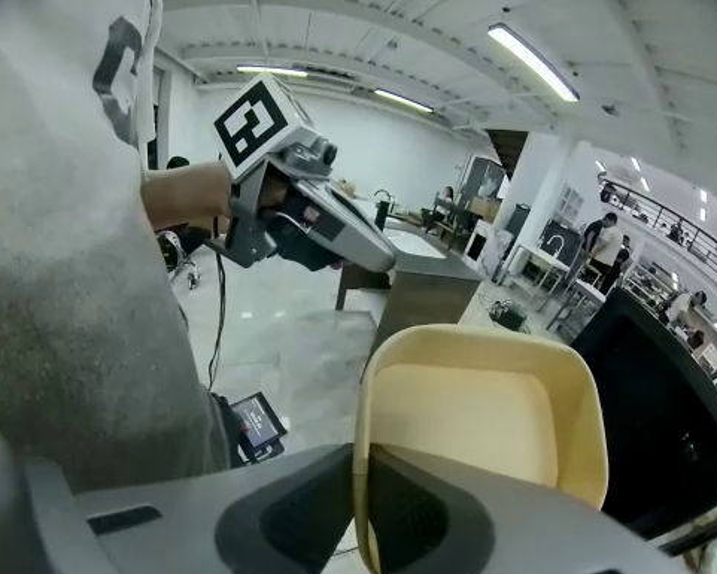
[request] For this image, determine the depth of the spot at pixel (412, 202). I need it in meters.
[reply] 4.610 meters.
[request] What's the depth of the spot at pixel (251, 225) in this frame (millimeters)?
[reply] 181 millimeters.
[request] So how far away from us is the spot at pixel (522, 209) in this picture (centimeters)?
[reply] 313.4 centimeters.
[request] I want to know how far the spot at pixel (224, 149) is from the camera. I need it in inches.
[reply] 6.0 inches.
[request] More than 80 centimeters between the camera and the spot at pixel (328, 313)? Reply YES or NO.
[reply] YES.
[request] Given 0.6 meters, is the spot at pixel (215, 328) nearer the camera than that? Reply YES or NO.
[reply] NO.
